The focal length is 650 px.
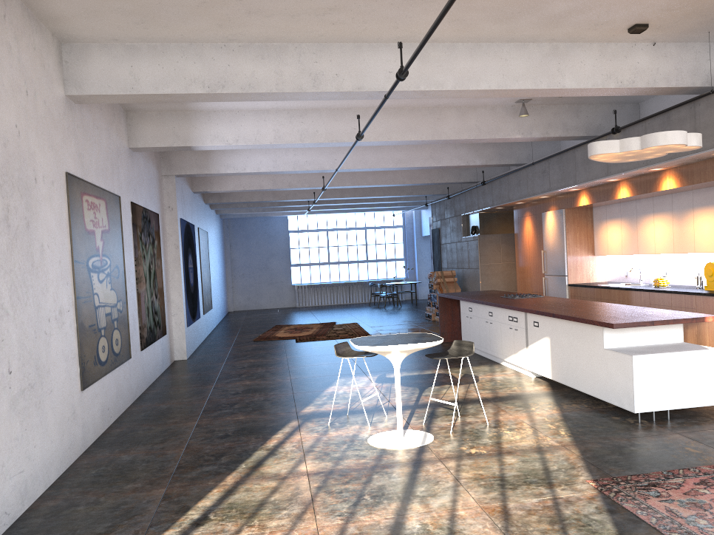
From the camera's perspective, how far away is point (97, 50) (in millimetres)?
6565

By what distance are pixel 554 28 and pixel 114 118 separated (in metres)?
5.55

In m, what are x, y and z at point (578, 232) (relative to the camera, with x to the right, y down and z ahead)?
(4.11, -0.65, 12.05)

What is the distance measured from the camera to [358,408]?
24.6 feet

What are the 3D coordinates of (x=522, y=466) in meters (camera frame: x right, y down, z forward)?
(1.31, 1.58, 5.10)

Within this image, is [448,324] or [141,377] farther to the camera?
[448,324]

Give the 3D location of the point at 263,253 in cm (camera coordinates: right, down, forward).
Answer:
(-362, -52, 2551)

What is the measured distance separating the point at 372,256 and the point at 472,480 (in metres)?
21.4

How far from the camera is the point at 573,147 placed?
10313mm

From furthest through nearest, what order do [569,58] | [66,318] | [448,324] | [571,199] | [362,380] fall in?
[448,324] > [571,199] > [362,380] > [569,58] > [66,318]

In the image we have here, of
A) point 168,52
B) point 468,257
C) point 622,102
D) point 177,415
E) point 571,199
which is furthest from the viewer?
point 468,257

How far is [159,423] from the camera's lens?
7.33 metres

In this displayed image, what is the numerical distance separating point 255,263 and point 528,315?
18.0 meters

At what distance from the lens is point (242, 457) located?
5846mm

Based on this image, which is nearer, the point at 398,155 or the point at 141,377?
the point at 141,377

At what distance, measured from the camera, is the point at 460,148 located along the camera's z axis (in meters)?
13.0

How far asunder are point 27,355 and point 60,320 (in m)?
0.86

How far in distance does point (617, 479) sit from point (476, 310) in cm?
617

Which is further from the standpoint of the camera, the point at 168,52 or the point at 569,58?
the point at 569,58

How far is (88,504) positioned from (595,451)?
402cm

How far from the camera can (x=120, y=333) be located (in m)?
8.14

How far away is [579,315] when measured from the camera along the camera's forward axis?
279 inches

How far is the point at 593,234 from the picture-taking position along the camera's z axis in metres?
12.1
